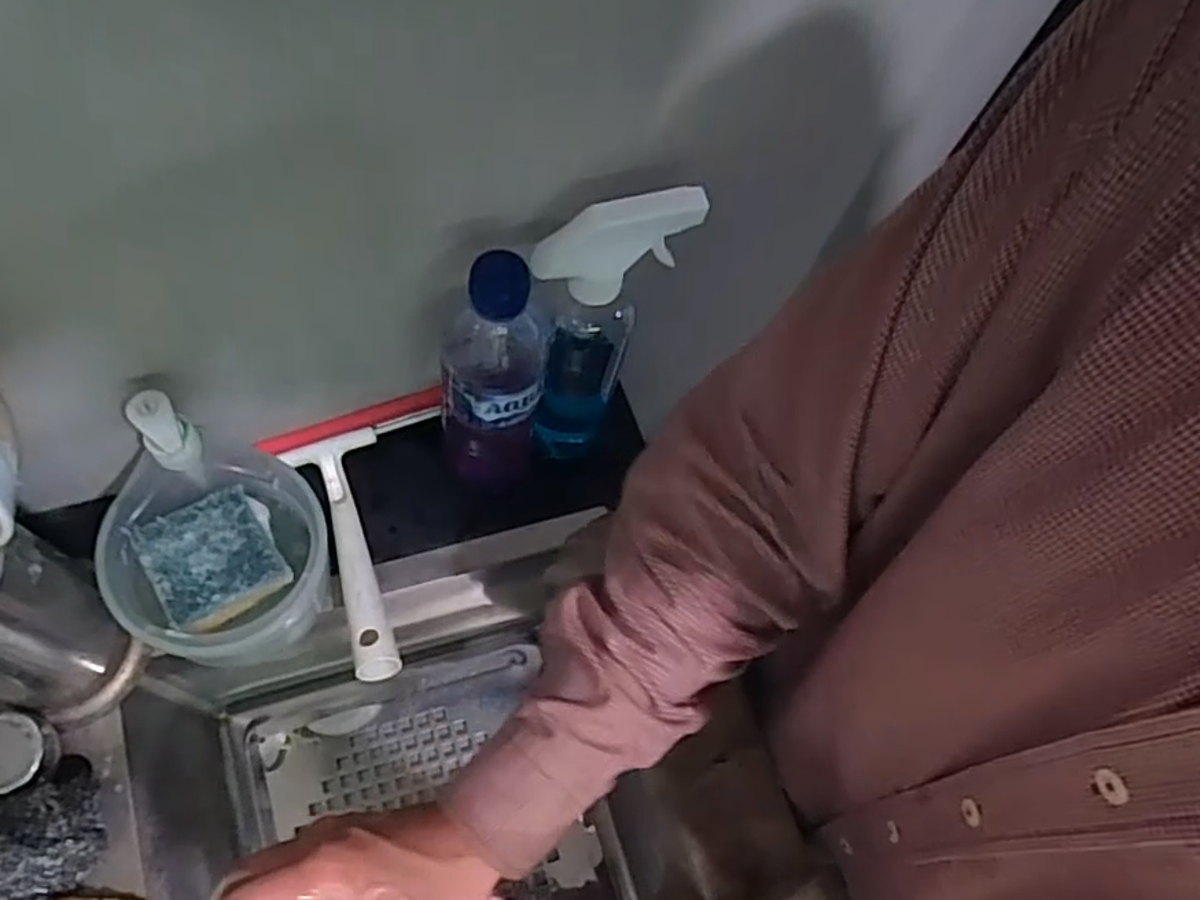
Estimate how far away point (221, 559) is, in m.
0.497
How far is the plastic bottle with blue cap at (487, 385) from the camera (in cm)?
50.5
